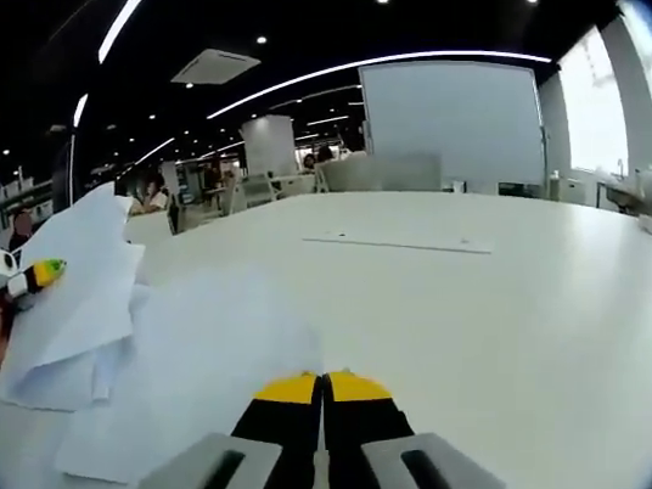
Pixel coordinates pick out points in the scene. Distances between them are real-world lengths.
pixel (123, 363) distance from pixel (484, 267):
0.376 m
d_depth(pixel (303, 129), pixel (393, 384)):
4.952 m
pixel (337, 229) depth:
0.474 m
pixel (484, 267) z distance from camera:
0.254 m
